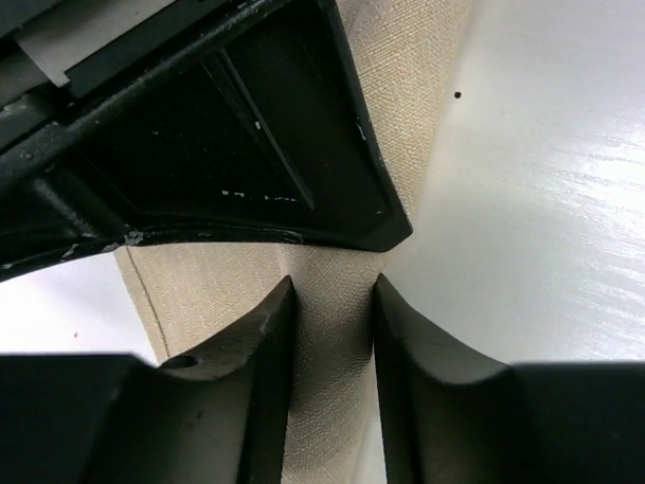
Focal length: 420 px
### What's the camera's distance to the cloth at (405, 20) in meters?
~0.13 meters.

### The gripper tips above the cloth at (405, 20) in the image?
No.

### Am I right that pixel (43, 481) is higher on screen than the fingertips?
No.

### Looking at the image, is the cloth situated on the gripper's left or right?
Right.

